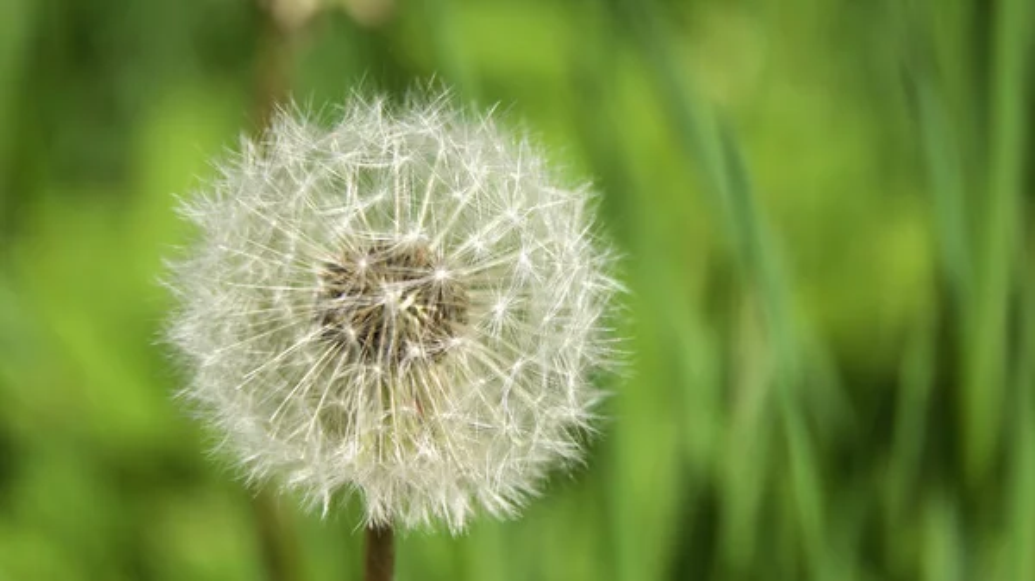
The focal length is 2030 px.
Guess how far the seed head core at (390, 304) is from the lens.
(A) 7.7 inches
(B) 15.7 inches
A
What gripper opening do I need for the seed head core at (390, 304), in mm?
14 millimeters
